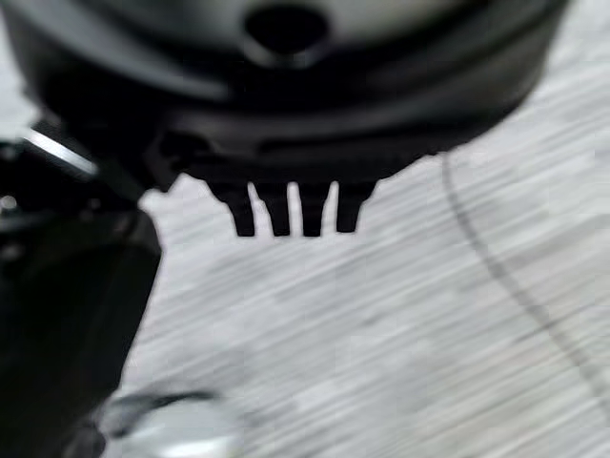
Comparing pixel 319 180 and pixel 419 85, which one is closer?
pixel 419 85

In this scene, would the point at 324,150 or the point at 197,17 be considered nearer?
the point at 197,17

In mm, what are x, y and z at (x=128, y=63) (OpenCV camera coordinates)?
(-28, -28, 46)

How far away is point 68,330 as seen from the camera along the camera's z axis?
2.21 inches

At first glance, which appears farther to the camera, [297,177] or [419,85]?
[297,177]

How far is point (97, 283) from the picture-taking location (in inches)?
2.36

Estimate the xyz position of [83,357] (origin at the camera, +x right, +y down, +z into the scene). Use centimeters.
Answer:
(-4.6, 2.5, 6.0)

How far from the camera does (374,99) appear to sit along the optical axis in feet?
0.178

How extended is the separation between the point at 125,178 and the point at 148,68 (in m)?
0.026

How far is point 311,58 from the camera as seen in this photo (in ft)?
0.157

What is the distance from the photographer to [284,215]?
123 millimetres

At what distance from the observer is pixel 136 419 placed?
459mm

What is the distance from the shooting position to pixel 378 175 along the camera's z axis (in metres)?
0.083

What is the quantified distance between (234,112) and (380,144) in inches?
1.25

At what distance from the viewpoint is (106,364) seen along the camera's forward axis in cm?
6.6

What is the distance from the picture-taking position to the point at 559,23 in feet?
0.168

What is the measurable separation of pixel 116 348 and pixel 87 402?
0.039 ft

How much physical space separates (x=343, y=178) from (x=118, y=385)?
0.263 ft

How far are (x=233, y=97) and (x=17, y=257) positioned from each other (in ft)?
0.157

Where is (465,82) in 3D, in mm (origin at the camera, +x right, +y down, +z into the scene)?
(31, -30, 55)
